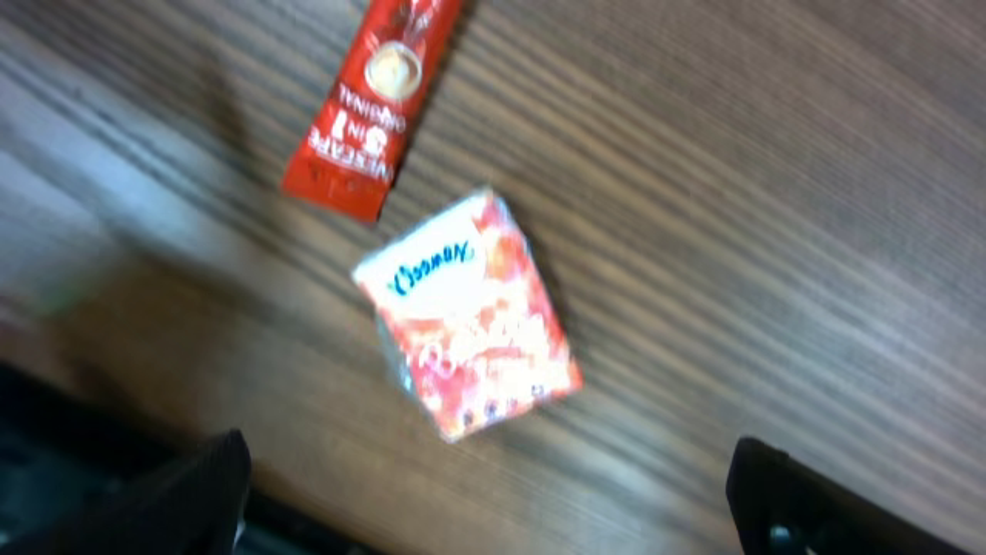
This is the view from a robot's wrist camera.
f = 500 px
3D dist the red wrapper @ [341, 176] to the packet @ [450, 282] (inches): 2.2
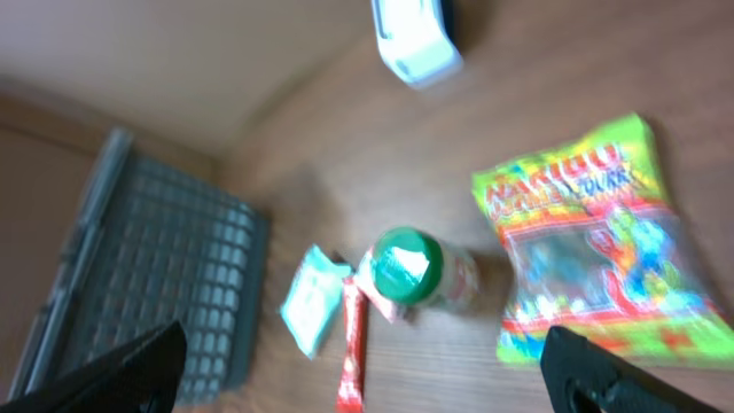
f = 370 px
3D dist the bottle @ [424, 270] to the packet @ [571, 201] (inches): 4.9
